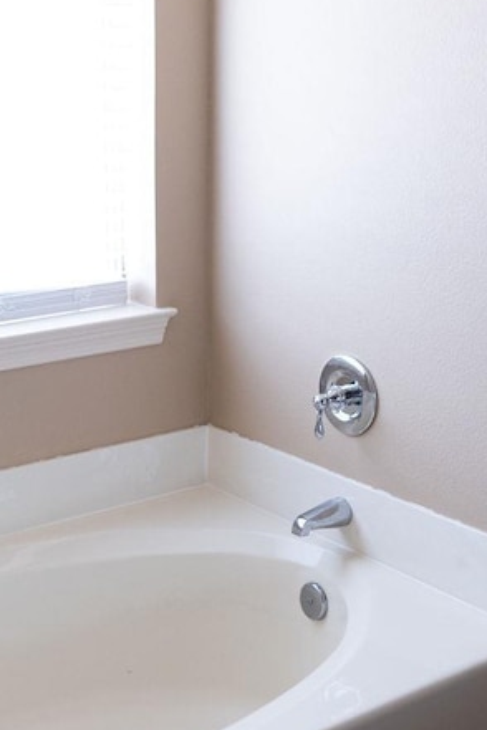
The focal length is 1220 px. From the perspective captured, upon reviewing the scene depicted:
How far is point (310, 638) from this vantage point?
7.89 ft

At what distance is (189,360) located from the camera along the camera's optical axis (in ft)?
9.08

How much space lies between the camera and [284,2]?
7.97 feet

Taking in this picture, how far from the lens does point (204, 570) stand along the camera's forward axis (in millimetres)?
2508

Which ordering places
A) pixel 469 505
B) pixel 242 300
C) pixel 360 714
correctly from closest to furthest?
pixel 360 714
pixel 469 505
pixel 242 300

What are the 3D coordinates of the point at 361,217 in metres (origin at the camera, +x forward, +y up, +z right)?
(2.34, 0.28, 0.22)

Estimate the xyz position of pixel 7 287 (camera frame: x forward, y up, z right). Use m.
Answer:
(2.48, 0.16, -0.49)

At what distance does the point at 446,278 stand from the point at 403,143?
0.85ft

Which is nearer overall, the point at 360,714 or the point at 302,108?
the point at 360,714

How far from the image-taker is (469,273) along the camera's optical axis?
215 centimetres

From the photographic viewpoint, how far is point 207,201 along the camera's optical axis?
2712mm

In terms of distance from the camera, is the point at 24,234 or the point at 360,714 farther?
the point at 24,234

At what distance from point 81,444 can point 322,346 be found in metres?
0.56

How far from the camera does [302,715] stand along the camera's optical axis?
185 cm

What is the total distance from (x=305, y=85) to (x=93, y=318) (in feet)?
2.14

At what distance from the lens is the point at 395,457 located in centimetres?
235

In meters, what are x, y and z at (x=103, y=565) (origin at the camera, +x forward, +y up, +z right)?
(2.45, -0.40, -0.28)

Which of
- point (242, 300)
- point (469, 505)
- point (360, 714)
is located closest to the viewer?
point (360, 714)

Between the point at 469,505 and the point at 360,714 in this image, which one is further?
the point at 469,505

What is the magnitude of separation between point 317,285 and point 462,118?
0.50m

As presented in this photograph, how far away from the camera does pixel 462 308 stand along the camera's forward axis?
2167mm

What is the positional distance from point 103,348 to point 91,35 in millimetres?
655

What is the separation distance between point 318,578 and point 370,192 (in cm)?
75
